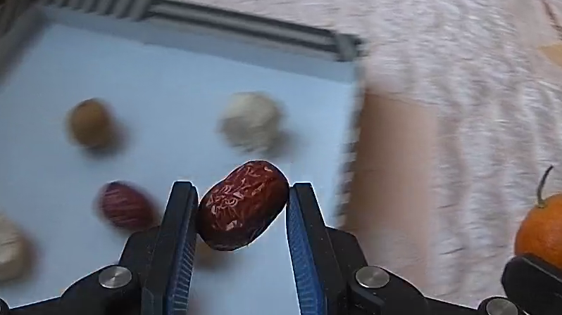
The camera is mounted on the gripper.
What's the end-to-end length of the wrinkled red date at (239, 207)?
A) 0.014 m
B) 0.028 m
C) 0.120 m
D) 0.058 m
B
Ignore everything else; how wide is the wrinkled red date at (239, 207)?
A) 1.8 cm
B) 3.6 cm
A
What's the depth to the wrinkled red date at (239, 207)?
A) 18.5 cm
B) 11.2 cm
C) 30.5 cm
B
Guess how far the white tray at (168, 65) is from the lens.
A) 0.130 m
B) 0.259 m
B
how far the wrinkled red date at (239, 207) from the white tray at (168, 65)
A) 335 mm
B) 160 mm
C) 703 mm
B
